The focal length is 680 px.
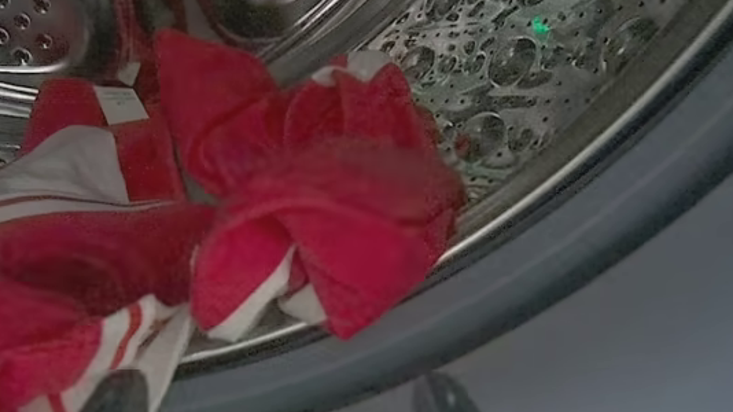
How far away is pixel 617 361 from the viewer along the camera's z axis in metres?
0.134

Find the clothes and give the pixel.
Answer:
[154, 250]

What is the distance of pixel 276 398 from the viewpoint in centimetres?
15.4

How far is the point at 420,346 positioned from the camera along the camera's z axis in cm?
16.4

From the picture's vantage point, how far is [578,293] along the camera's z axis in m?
0.147

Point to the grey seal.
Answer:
(648, 209)

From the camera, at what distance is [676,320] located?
0.130 meters

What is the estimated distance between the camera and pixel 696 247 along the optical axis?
0.134 m

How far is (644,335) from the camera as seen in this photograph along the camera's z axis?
0.133 m
